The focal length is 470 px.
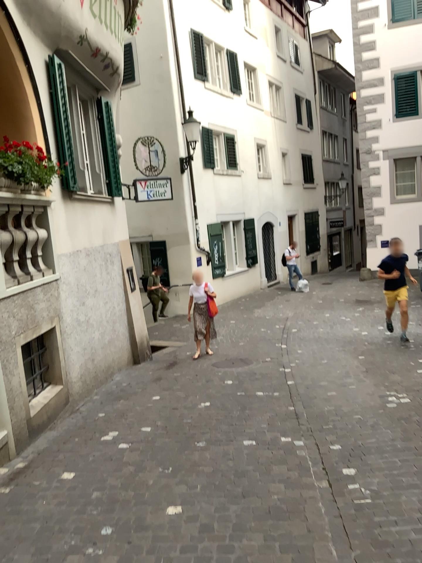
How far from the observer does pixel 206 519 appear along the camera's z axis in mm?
2932

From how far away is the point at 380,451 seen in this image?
3.78 meters

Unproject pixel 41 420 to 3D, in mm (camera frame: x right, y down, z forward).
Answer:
(-1748, 1440, 4836)

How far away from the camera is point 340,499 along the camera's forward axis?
3082 millimetres

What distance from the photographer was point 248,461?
377 centimetres

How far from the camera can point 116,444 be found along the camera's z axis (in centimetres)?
425

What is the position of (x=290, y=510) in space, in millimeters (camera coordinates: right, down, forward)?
(497, 1463, 2990)

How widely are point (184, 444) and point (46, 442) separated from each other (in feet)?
4.29

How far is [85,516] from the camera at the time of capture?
301 cm

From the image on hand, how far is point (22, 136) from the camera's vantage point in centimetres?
498

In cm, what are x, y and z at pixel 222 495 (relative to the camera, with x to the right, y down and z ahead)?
(7, 148, 324)

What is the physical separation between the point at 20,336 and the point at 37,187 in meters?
1.47

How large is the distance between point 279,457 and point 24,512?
1925 millimetres

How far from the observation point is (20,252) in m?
4.59

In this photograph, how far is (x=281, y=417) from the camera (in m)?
4.76
